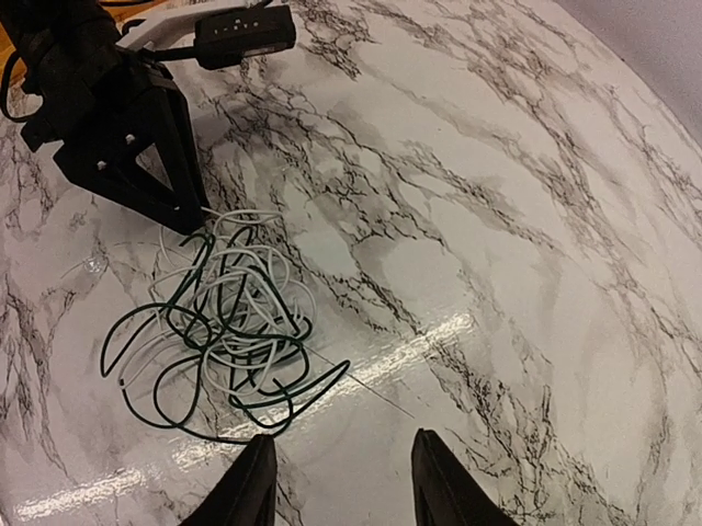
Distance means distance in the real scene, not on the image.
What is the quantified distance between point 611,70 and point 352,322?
0.380 meters

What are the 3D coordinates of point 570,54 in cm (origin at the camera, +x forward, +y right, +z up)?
(30.2, 23.7, 21.4)

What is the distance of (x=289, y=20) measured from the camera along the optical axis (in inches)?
6.41

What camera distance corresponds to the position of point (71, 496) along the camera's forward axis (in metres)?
0.157

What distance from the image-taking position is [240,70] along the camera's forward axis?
0.282 meters

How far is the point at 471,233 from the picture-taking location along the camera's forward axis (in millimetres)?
222

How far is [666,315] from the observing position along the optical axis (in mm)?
199

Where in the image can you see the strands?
[224, 318]

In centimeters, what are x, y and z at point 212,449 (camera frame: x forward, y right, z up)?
(17.5, -6.8, -10.0)

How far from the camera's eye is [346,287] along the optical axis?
21.0cm

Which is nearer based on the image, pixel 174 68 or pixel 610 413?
pixel 610 413

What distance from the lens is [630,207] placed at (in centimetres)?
23.2

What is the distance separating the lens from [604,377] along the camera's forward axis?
185 millimetres

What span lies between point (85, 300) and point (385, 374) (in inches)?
7.59

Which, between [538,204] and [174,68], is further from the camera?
[174,68]

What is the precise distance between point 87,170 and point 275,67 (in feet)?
0.597

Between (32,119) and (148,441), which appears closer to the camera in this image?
(32,119)

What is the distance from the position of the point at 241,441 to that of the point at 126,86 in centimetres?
18.6
